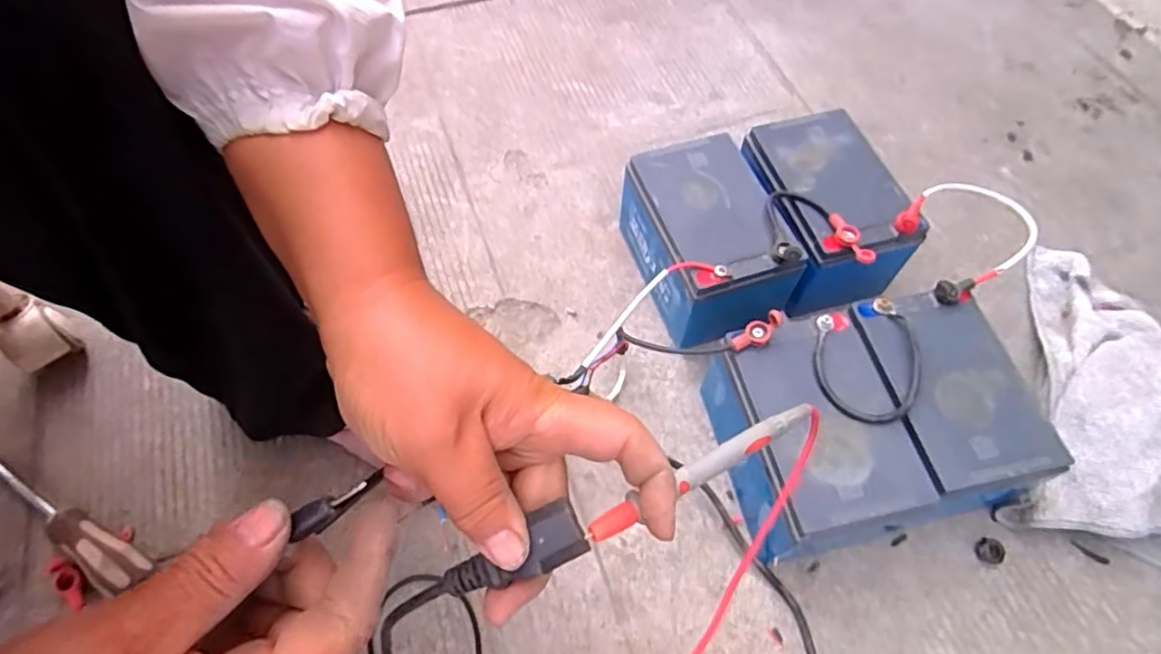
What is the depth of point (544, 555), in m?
0.241
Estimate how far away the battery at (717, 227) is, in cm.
57.3
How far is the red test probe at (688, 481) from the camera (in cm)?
28.1
